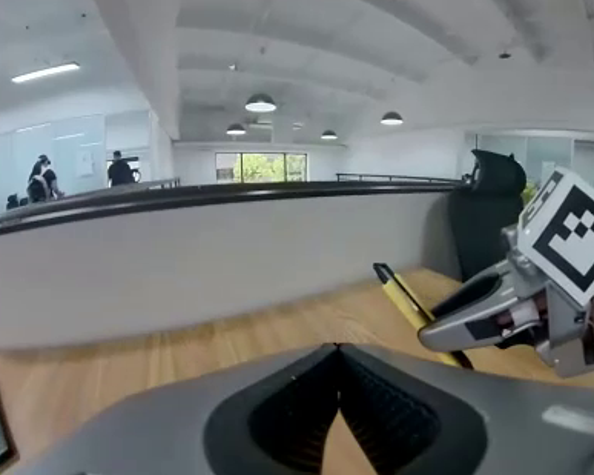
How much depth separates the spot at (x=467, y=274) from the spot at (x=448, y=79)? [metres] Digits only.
3.39
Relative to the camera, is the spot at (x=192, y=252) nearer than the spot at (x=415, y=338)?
No.
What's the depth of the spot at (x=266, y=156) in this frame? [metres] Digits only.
6.44
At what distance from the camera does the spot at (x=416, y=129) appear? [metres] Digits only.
5.09
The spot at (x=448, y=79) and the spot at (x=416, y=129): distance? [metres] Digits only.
1.49
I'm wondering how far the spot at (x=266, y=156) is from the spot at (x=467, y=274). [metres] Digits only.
6.44
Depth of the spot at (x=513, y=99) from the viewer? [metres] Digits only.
3.05
